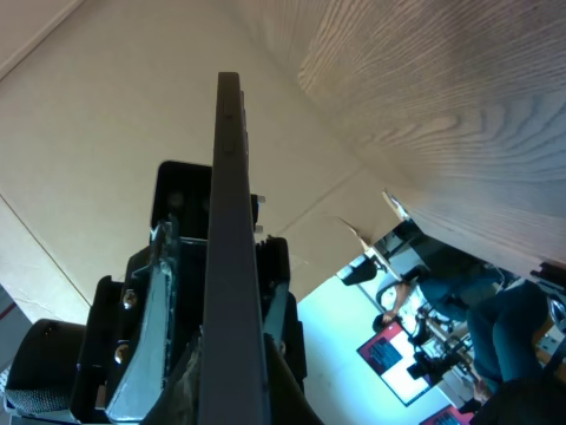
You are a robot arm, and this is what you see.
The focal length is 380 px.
Q: Let me know whether point x=22, y=128 is farther from the camera than 40 cm.
A: Yes
Q: Let me know whether point x=361, y=407 is farther from the camera than 100 cm.
A: Yes
Q: Let me know whether point x=276, y=235 is farther from the camera than 40 cm.
A: Yes
Q: Let me know whether point x=467, y=397 is farther from the camera than 94 cm.
A: Yes
Q: Let me know whether point x=331, y=178 is farther from the camera than 50 cm.
A: Yes
Q: Let me know whether point x=527, y=51 is farther from the camera than 50 cm.
A: No
